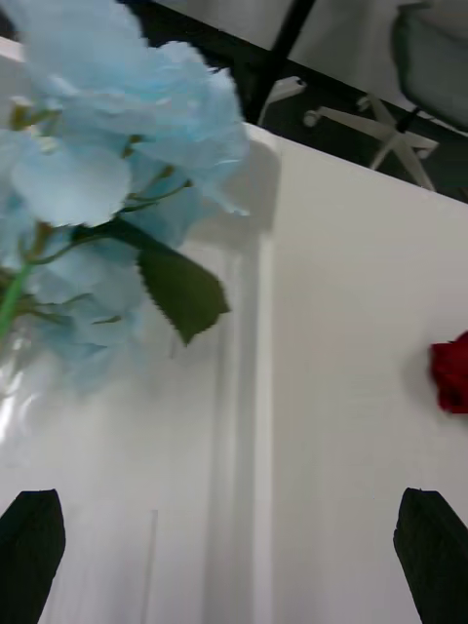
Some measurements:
Q1. Find the depth of the spot at 110,518.
A1. It's about 23.5 cm away.

Q2. The spot at 363,122 vs the spot at 355,512: is the first one nearer the camera? (yes/no)
A2. no

Q3. How far does the camera sit from the spot at 114,402?
A3. Maybe 26.3 cm.

Q4. The spot at 421,346 — depth?
A4. Roughly 39.1 cm.

